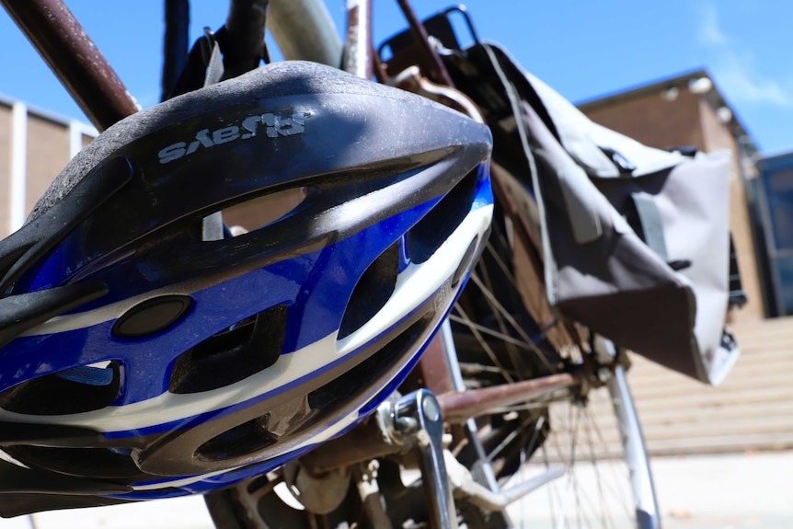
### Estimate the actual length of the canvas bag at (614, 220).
430 millimetres

